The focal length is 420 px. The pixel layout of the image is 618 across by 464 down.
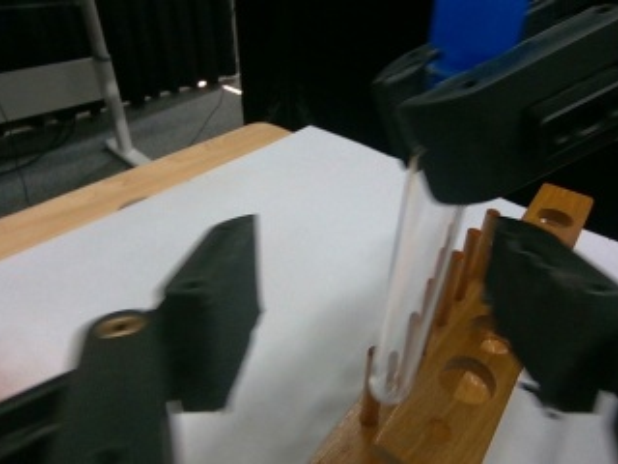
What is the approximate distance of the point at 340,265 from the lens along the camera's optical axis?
35.0 cm

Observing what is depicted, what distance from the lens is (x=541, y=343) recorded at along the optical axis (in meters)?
0.074

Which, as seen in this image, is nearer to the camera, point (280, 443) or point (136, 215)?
point (280, 443)

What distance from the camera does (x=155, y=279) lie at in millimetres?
331

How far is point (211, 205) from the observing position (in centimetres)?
41.4

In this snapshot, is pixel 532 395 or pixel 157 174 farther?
pixel 157 174

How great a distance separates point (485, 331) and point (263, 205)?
27.1cm

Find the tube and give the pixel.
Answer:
(418, 281)

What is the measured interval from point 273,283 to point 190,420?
119 mm

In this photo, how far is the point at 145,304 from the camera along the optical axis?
31.0 centimetres

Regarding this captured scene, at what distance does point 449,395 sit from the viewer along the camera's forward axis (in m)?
0.161

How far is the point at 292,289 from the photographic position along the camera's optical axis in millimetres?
327

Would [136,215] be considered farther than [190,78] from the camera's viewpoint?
No

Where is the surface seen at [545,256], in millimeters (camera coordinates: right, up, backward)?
(45, -5, -76)

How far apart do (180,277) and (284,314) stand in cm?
23.6

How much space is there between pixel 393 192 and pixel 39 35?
1863 millimetres

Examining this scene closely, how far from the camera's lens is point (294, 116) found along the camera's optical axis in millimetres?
1530

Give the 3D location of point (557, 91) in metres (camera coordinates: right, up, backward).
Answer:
(0.043, 0.024, -0.070)
